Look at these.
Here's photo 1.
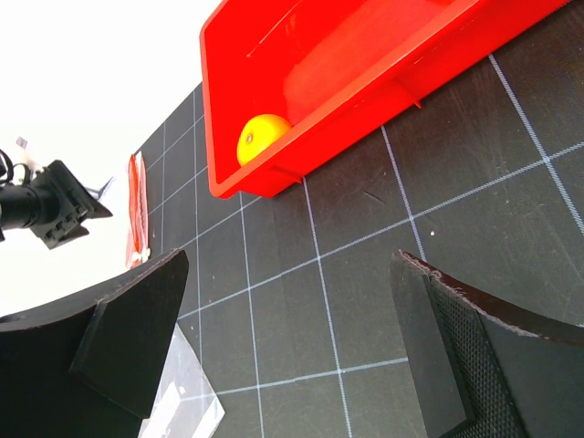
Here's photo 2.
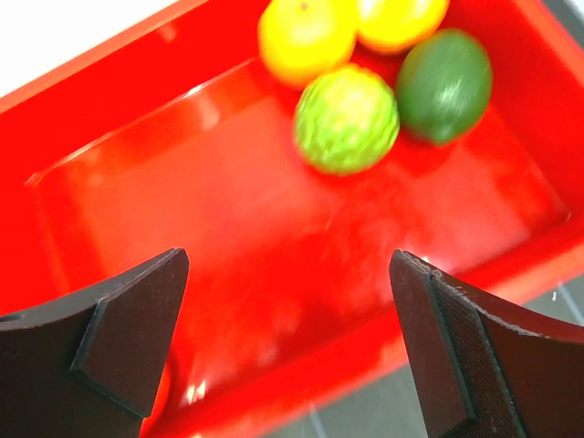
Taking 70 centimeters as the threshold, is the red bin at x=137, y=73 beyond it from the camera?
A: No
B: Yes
A

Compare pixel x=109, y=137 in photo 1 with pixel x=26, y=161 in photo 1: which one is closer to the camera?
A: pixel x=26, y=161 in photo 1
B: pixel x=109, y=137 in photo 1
A

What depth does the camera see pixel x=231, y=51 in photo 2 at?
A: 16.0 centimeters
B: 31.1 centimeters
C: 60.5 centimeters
B

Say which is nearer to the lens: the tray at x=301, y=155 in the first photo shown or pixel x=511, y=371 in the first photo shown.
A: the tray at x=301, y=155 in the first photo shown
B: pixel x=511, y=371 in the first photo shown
B

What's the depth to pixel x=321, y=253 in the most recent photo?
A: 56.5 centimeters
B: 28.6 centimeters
B

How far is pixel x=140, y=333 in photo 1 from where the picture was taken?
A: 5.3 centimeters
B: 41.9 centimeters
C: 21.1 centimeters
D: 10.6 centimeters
D

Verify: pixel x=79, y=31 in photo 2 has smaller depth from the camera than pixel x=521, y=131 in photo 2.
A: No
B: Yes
A

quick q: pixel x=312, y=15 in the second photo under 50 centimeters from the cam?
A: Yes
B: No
A

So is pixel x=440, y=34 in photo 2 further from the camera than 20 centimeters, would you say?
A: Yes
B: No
A

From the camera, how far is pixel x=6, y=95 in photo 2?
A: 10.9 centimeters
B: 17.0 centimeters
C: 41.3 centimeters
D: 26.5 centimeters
D

